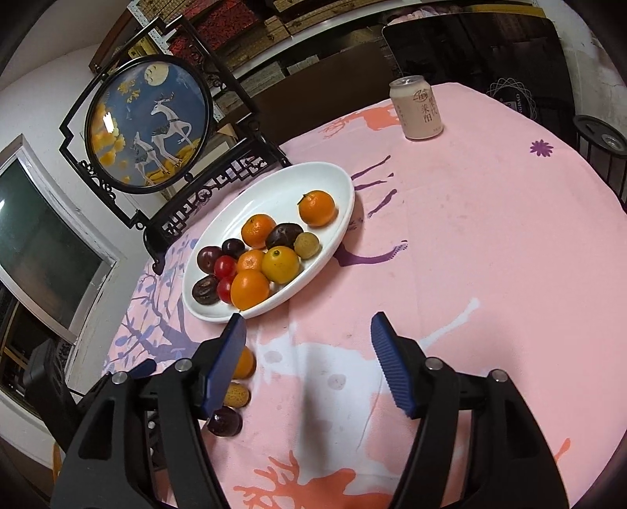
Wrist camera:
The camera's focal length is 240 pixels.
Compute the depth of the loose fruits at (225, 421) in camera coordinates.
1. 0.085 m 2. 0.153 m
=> 2. 0.153 m
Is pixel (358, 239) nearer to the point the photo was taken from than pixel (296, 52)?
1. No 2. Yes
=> 2. Yes
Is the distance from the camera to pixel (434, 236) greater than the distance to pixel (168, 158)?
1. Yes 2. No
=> 2. No
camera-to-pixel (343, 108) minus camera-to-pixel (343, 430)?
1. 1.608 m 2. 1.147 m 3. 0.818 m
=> 3. 0.818 m
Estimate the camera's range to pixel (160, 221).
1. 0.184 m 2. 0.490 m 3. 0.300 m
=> 2. 0.490 m
